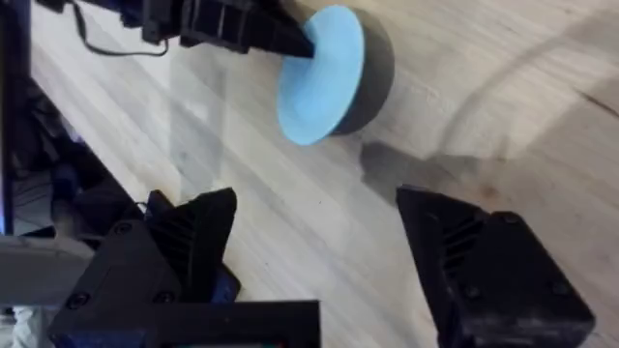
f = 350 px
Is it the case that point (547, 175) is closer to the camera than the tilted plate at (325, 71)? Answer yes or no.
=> Yes.
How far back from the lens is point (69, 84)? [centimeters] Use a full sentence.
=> Point (69, 84) has a depth from the camera of 62.6 centimeters.
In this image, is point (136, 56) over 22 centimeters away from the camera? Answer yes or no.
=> Yes.
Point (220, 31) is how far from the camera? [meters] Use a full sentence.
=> From the lens, point (220, 31) is about 0.269 meters away.
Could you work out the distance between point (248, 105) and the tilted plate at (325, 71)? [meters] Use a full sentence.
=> The distance of point (248, 105) from the tilted plate at (325, 71) is about 0.120 meters.
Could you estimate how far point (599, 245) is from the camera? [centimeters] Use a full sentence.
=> Seen from the camera, point (599, 245) lies at a depth of 22.9 centimeters.
